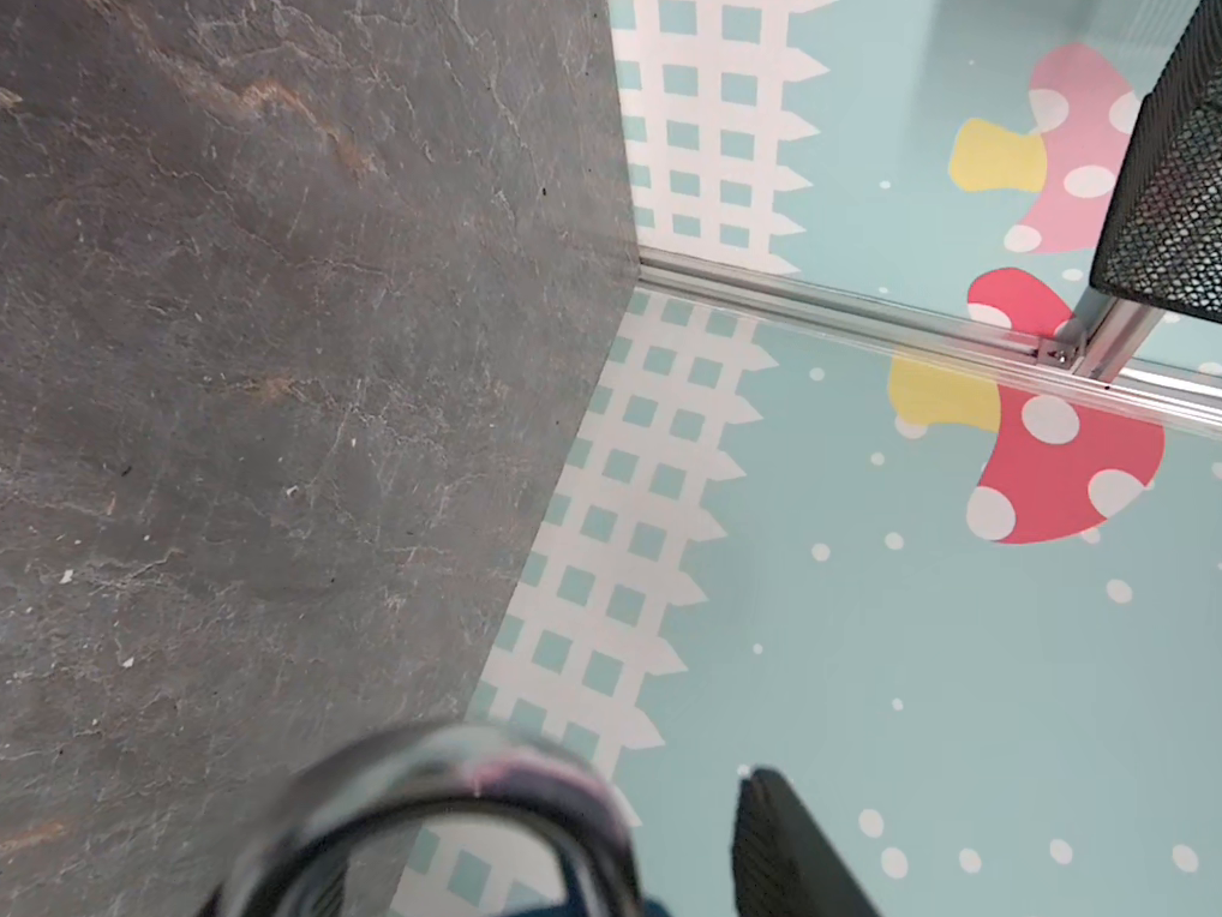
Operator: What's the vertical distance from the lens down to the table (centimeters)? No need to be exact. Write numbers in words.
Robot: Twenty-two centimetres.
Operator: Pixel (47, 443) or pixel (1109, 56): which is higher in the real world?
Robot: Pixel (1109, 56).
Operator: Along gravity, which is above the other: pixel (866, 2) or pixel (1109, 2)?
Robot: Pixel (1109, 2).
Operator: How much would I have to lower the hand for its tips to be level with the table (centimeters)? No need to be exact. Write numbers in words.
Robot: Twenty centimetres.
